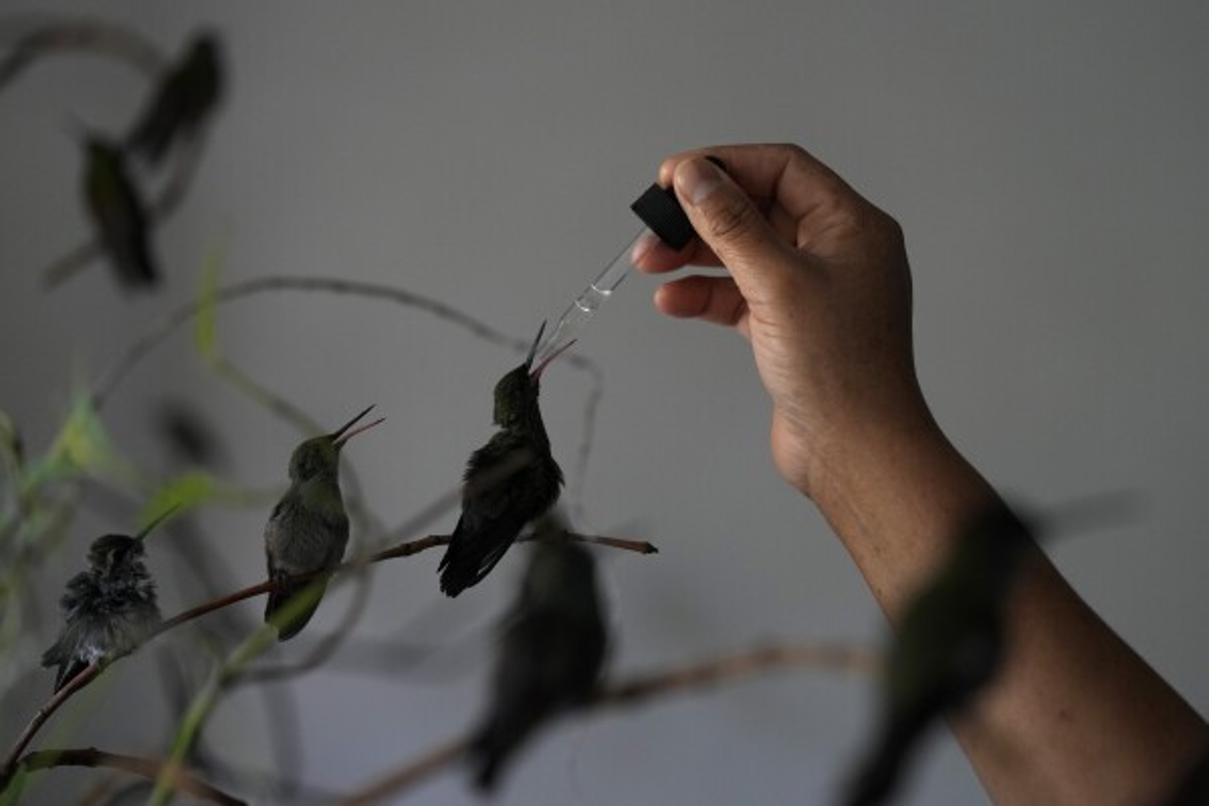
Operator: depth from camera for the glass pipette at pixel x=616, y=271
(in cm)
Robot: 62.5 cm or so.
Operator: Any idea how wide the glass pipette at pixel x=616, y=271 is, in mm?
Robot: Looks like 7 mm.
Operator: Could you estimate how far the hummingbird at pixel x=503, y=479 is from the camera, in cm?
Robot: Somewhere near 42.7 cm.
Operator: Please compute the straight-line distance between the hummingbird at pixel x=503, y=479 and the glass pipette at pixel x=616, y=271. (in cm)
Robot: Around 21.4 cm.
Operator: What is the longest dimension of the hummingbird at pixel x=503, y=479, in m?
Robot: I'd guess 0.079 m.
